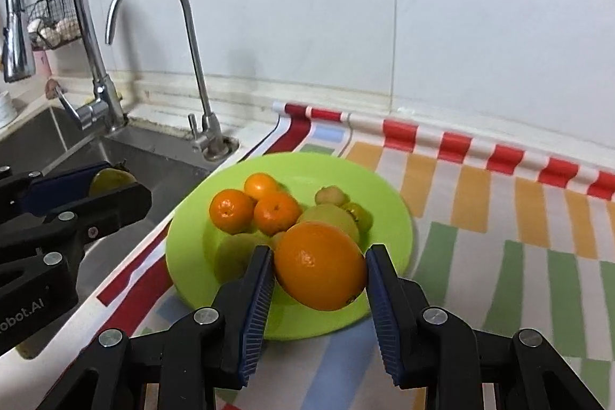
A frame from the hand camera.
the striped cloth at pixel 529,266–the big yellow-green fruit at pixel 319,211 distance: 8.0 in
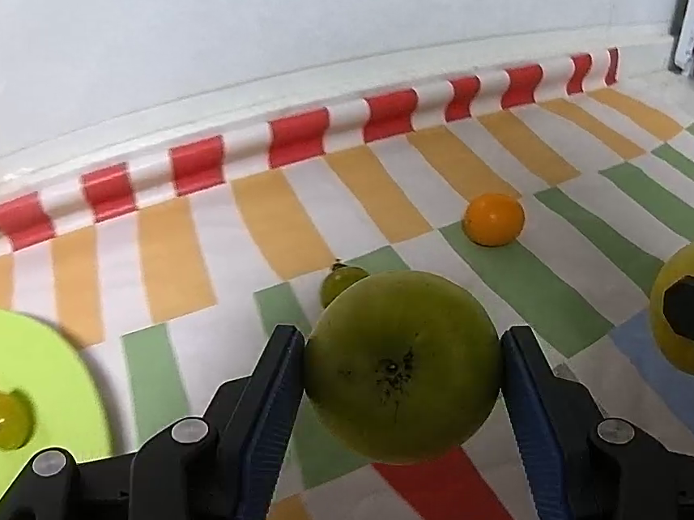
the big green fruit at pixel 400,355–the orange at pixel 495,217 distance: 7.4 in
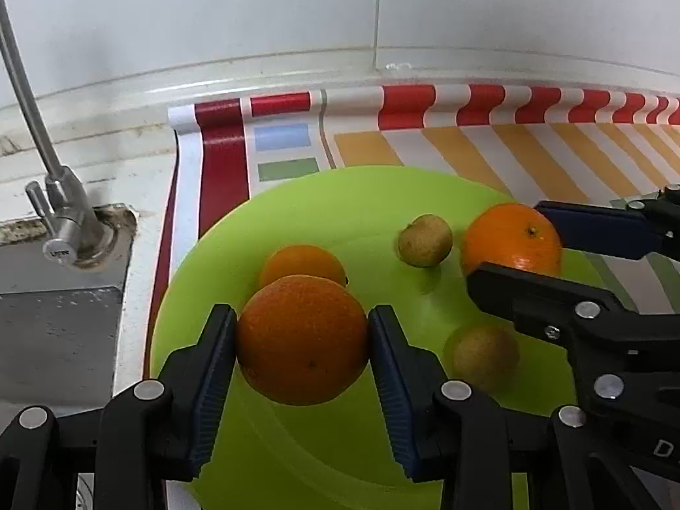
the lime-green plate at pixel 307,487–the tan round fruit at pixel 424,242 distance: 4.9 in
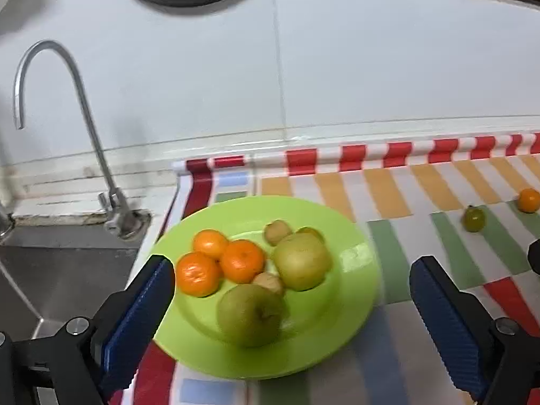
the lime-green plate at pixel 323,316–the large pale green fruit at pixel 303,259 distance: 2.0 in
